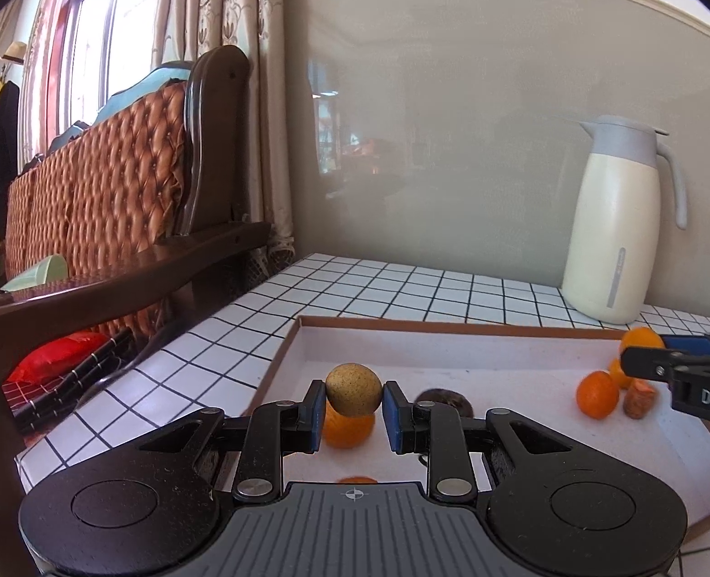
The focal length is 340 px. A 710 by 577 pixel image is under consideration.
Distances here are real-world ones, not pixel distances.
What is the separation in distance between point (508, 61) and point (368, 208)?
36.6 centimetres

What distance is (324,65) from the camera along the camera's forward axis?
53.2 centimetres

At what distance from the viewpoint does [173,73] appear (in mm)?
511

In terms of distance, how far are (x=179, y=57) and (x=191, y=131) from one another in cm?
26.3

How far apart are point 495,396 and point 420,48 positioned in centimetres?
53.8

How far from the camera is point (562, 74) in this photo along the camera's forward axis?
390 millimetres

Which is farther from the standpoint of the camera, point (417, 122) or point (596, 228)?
point (417, 122)

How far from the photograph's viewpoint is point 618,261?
333mm

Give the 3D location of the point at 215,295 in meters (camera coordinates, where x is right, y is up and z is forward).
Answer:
(-0.226, -0.009, 0.523)

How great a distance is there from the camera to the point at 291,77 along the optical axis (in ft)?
1.841

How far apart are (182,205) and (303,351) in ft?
1.190

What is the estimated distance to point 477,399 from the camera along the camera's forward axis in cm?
25.1

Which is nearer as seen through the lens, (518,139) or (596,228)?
(596,228)

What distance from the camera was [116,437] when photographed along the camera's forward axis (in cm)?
19.9

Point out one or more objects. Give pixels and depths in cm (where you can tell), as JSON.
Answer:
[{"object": "dark wrinkled fruit", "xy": [451, 399]}, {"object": "tray", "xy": [282, 357], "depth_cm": 24.5}, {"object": "orange", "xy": [347, 431], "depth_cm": 19.9}, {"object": "speckled tan fruit", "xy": [354, 389], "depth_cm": 14.1}]

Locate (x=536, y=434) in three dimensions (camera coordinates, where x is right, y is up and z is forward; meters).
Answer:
(0.049, -0.039, 0.076)

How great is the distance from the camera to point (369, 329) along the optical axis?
11.26 inches

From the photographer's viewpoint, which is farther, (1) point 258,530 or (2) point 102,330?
(2) point 102,330
